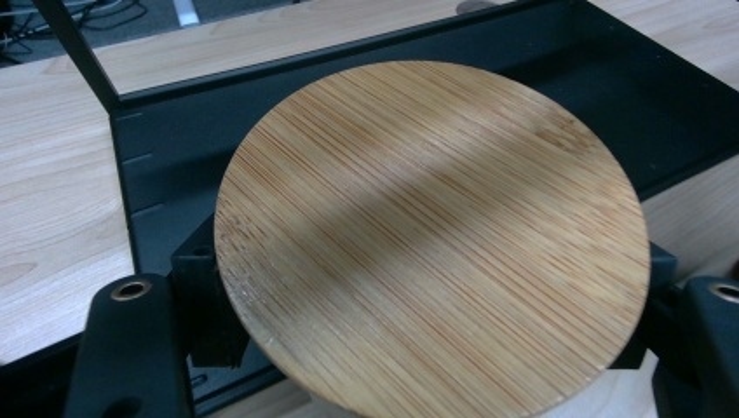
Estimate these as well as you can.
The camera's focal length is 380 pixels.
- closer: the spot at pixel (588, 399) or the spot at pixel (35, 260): The spot at pixel (588, 399)
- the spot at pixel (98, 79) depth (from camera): 261 mm
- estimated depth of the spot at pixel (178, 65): 346 mm
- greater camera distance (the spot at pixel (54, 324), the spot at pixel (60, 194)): The spot at pixel (60, 194)
